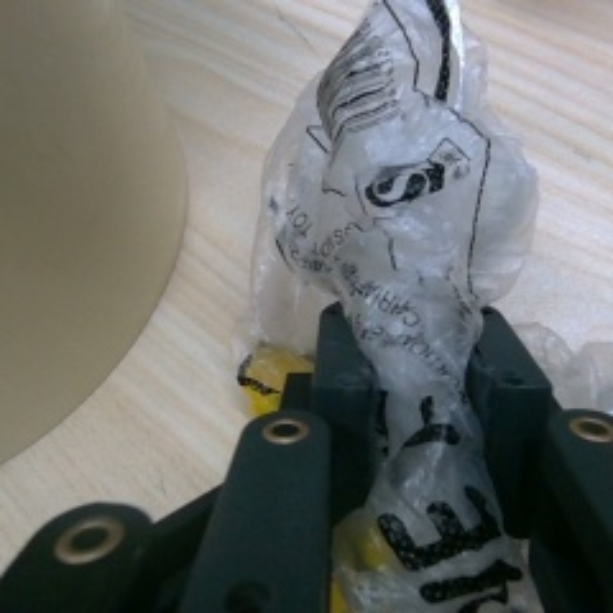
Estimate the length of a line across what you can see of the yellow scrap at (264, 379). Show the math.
Real size ≈ 1.2 cm
Edge pixels: (249, 398), (291, 350)
Size in the image = √((291 - 249)² + (398 - 350)²) = 64 px
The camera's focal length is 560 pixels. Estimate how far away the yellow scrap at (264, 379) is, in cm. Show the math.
Distance = focal length · real size / size in the image = 560 · 1.2 / 64 = 10.5 cm
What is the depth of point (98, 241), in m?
0.10
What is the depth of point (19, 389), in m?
0.10
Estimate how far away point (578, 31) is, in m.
0.15
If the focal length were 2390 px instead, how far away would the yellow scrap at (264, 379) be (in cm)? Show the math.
Distance = focal length · real size / size in the image = 2390 · 1.2 / 64 = 44.8 cm
